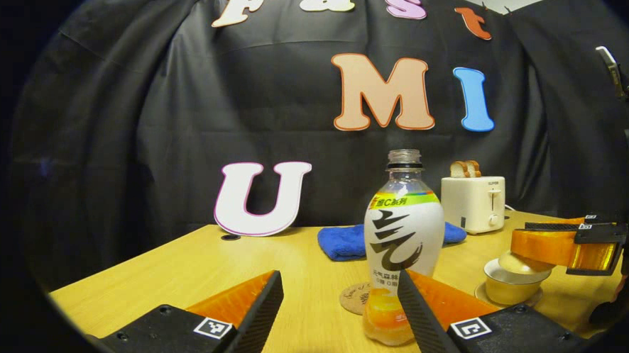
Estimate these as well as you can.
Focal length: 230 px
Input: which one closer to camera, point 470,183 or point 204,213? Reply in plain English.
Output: That would be point 470,183.
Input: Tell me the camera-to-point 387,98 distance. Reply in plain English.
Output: It's 71.4 centimetres away.
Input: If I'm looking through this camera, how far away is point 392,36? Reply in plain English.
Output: Point 392,36 sits about 71.6 centimetres away.
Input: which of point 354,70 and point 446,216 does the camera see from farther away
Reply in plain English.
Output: Point 354,70 is more distant.
